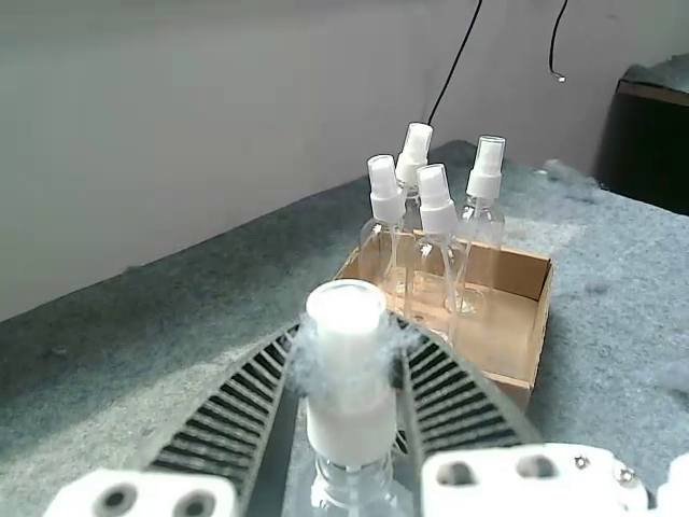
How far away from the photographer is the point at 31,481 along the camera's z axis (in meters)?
0.290

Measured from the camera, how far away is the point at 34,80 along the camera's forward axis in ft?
1.190

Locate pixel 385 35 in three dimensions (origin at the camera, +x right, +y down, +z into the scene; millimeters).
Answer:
(49, -260, 571)

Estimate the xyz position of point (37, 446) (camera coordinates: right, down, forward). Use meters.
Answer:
(-0.197, 0.121, 0.312)

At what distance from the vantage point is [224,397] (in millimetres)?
103

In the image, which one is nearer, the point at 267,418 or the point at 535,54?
the point at 267,418

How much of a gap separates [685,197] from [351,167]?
96.2cm

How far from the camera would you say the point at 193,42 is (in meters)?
0.429

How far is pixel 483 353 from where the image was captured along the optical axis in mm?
369

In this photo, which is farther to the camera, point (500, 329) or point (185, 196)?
point (185, 196)

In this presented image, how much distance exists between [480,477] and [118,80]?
42.6cm

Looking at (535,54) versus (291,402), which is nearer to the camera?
(291,402)

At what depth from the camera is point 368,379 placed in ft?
0.373

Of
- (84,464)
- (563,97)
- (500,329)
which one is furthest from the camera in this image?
(563,97)

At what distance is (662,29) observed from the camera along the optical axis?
1.107 meters

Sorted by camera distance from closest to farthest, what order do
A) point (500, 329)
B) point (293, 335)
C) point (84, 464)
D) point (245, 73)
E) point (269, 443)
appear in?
point (269, 443), point (293, 335), point (84, 464), point (500, 329), point (245, 73)

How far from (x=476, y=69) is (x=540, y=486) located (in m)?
0.728

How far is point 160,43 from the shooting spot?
0.412 m

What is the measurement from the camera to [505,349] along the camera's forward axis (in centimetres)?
37.3

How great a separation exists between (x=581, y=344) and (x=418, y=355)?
0.318 m

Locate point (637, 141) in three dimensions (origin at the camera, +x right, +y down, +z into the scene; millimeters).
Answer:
(720, -284, 1197)

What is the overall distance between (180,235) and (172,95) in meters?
0.137

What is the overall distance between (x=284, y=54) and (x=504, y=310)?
32.7 cm
